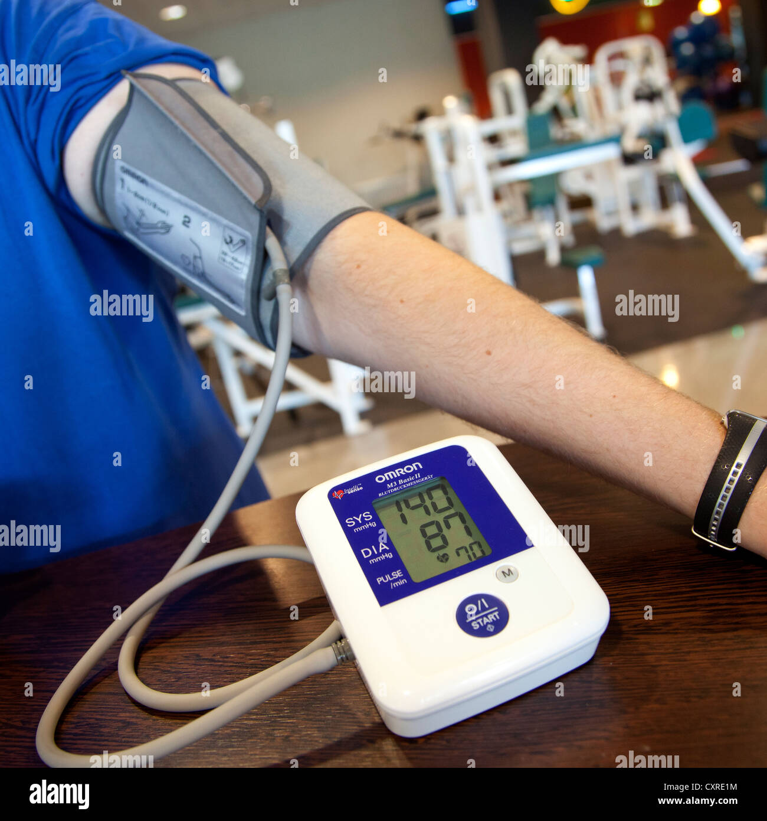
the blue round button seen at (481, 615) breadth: 0.022 m.
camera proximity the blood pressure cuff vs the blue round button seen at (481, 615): The blue round button.
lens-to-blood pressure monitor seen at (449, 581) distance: 0.385 m.
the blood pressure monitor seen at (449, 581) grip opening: 0.104 m.
